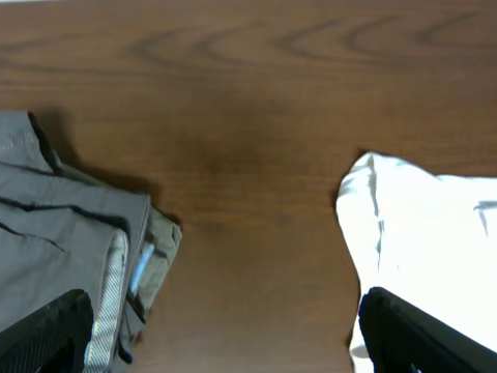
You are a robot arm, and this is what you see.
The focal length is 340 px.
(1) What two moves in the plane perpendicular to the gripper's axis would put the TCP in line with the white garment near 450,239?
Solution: right 0.247 meters; down 0.144 meters
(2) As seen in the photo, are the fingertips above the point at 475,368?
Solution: yes
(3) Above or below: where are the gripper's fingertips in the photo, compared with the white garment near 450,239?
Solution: below
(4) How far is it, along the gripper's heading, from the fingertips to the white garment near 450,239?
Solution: 0.236 meters
